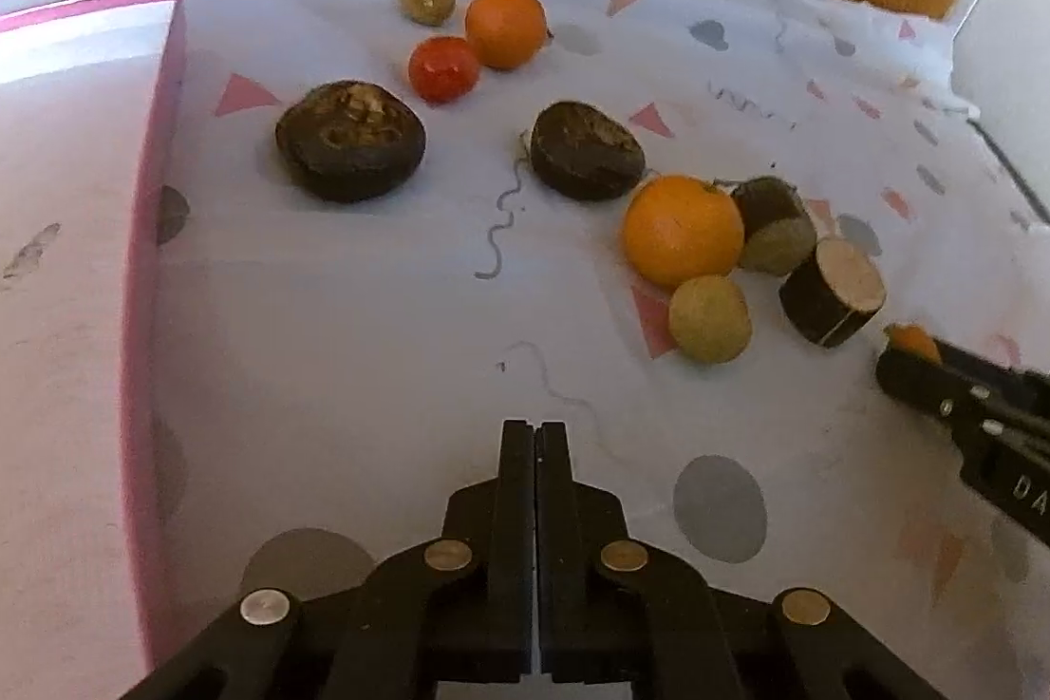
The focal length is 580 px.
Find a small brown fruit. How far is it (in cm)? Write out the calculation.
Pixel: (709, 326)
Opposite edges: (698, 278), (719, 363)
Apparent span = √((719 - 698)² + (363 - 278)²) = 88 px
Physical span ≈ 2.6 cm
Depth = focal length · physical span / apparent span = 580 · 2.6 / 88 = 17.1 cm
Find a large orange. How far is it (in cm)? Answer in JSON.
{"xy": [683, 227], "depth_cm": 17.5}
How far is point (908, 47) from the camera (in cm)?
50.0
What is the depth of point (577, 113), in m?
0.207
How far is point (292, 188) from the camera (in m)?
0.171
